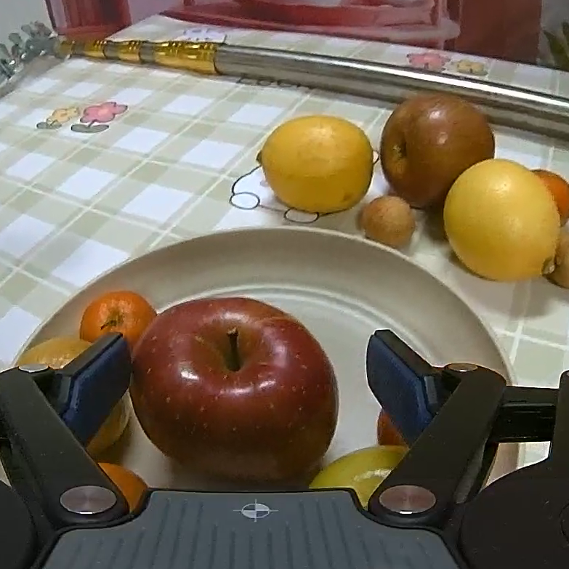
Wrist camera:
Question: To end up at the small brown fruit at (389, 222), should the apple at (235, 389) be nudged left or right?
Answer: right

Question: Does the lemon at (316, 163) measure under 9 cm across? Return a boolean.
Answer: true

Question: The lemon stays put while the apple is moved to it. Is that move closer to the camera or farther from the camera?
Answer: farther

